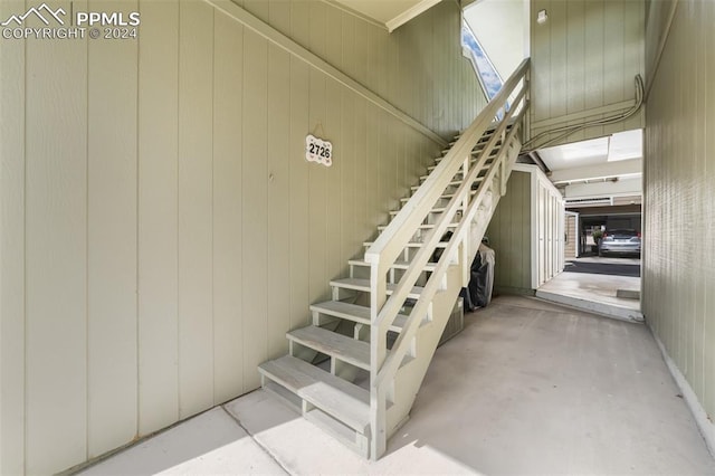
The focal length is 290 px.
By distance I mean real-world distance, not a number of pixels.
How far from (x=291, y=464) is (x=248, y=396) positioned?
691mm

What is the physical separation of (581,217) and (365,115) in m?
14.1

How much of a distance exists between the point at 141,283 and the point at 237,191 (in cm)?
75

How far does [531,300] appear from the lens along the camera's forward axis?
4.54 metres

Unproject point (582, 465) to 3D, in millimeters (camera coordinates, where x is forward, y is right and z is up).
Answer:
(1285, 1012, -1022)

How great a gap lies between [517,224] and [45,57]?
223 inches

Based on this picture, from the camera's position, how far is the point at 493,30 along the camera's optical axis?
572cm

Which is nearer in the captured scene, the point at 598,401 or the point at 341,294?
the point at 598,401

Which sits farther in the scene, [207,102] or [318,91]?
[318,91]

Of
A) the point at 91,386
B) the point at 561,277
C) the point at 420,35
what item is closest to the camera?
the point at 91,386

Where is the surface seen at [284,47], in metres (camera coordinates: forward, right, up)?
(2.15, -0.55, 1.43)

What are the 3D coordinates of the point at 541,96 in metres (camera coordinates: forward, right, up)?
(4.25, 2.73, 2.10)

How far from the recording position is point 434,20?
13.3 ft

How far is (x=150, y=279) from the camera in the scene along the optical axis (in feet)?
5.01

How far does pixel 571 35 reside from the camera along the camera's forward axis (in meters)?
4.02

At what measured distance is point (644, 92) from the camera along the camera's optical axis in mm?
3375

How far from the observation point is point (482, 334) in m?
3.02

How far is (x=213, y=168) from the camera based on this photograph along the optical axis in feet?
5.81

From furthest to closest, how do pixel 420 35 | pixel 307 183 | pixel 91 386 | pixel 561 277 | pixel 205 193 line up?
pixel 561 277 → pixel 420 35 → pixel 307 183 → pixel 205 193 → pixel 91 386

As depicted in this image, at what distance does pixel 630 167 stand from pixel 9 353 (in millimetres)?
7735

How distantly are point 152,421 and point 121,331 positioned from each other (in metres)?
0.53

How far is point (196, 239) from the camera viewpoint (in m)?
1.70

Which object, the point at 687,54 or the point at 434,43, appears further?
the point at 434,43
